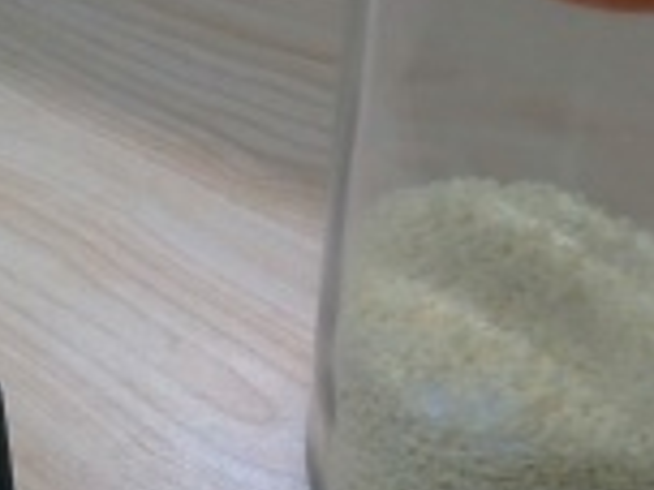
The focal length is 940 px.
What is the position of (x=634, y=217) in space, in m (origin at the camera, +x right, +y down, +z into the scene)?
(0.040, -0.004, 0.122)

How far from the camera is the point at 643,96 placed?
0.114m

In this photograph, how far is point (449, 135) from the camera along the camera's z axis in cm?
12.5

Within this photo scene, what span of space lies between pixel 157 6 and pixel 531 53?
0.352 m

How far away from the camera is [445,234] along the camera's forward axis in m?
0.131

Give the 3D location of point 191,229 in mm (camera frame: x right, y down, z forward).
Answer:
(-42, -4, 297)

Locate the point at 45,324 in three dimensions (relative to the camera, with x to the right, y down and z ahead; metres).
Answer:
(-0.076, 0.022, 0.257)

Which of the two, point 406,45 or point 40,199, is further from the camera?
point 40,199

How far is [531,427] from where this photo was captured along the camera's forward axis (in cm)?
13.8

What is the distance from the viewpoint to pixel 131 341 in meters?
0.252

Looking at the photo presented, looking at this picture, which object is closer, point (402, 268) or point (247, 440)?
point (402, 268)

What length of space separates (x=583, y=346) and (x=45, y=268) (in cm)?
18.9

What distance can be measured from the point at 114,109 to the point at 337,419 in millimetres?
225

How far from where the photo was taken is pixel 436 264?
0.134 meters

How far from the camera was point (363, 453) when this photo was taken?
0.160 meters

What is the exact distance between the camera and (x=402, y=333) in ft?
0.467

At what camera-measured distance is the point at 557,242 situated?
12.5 cm

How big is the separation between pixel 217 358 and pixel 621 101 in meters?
0.155

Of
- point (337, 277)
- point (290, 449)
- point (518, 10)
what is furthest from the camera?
point (290, 449)

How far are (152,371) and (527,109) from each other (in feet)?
0.494

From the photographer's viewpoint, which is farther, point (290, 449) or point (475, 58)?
point (290, 449)

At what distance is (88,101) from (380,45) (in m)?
0.257

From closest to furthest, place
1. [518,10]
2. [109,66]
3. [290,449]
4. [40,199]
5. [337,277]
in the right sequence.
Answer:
1. [518,10]
2. [337,277]
3. [290,449]
4. [40,199]
5. [109,66]
